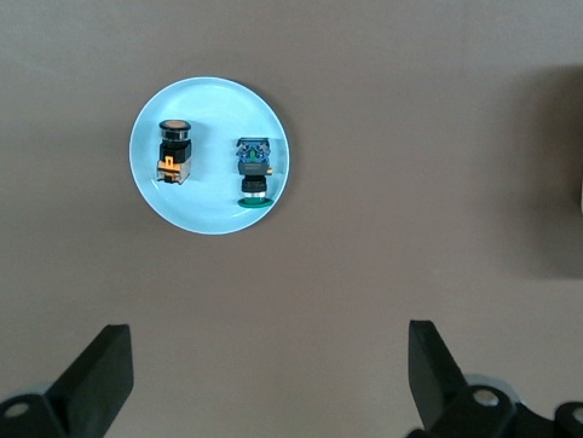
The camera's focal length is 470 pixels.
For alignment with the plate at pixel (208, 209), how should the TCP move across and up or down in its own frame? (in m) 0.104 m to the left, 0.040 m down
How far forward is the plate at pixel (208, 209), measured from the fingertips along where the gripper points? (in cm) 40.0 cm
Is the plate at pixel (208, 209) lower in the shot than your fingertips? no
